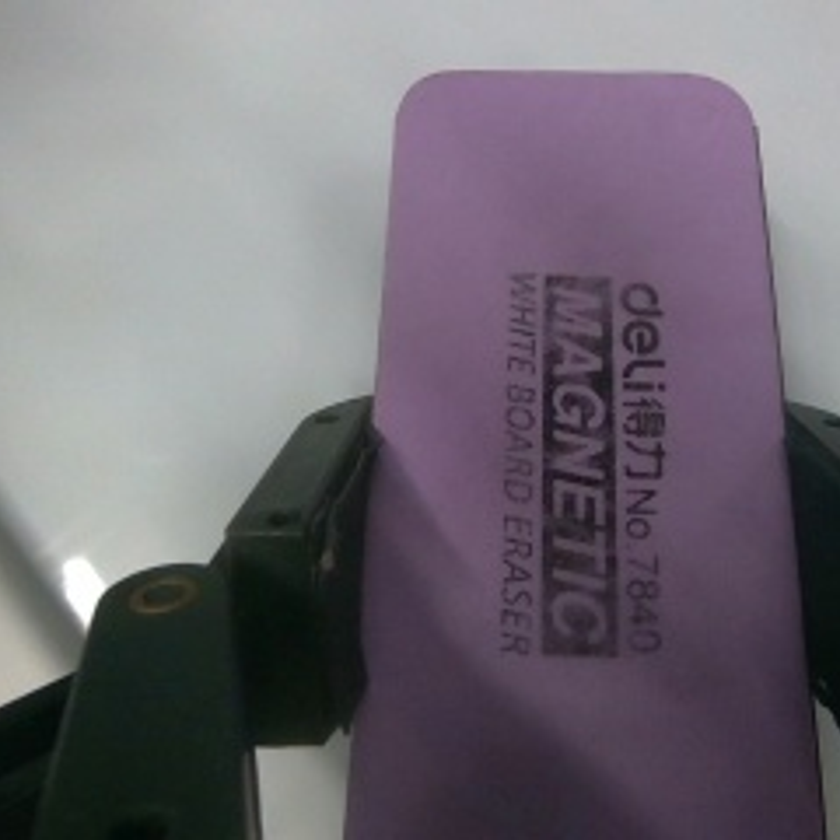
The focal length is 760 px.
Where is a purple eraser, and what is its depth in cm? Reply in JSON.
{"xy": [586, 708], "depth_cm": 7.3}
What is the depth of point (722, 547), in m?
0.078
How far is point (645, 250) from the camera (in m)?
0.087
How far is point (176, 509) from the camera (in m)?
0.117
